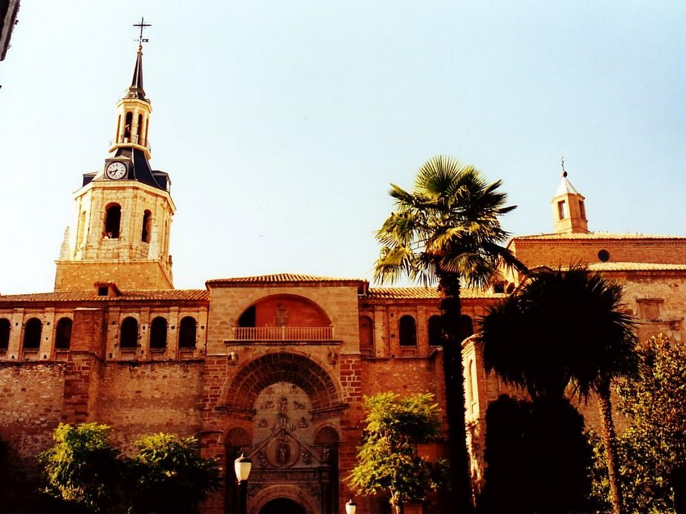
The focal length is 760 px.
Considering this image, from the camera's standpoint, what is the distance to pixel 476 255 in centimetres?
1743

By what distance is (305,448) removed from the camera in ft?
98.4

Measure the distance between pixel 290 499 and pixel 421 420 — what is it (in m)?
7.62

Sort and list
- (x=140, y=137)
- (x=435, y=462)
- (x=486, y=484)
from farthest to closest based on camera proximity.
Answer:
1. (x=140, y=137)
2. (x=435, y=462)
3. (x=486, y=484)

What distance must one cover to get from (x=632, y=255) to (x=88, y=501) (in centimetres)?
2657

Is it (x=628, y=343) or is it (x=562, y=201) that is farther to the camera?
(x=562, y=201)

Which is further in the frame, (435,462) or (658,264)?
(658,264)

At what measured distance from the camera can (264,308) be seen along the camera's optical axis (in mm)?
31786

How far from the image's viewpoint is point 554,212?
41.9m

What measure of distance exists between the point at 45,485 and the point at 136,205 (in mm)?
18655

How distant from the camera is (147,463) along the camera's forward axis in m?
24.7

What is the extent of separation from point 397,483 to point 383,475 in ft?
1.72

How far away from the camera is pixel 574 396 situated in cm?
2924

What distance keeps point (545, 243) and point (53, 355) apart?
22.7 m

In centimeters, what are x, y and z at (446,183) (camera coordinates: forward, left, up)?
(1856, -251, 180)

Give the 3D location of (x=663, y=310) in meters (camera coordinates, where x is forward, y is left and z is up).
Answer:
(31.59, -13.25, -2.23)

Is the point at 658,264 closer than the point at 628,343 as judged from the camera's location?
No

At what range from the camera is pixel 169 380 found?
99.8 feet

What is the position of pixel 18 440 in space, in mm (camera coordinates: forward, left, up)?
(29300, 12414, -7047)

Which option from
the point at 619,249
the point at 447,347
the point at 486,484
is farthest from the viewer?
the point at 619,249

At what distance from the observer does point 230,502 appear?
28.7m

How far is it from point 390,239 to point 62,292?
20543mm

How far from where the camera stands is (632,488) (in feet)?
73.9
